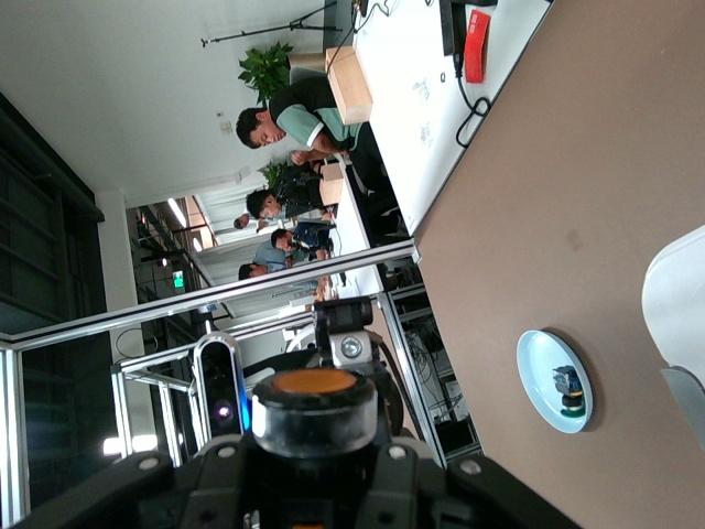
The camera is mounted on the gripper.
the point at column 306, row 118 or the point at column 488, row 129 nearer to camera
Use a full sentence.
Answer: Checking the point at column 306, row 118 against the point at column 488, row 129, the one with less depth is the point at column 488, row 129.
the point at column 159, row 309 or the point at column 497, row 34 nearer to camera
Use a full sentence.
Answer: Checking the point at column 159, row 309 against the point at column 497, row 34, the one with less depth is the point at column 497, row 34.
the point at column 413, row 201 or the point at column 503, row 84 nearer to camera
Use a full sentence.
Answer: Checking the point at column 413, row 201 against the point at column 503, row 84, the one with less depth is the point at column 503, row 84.
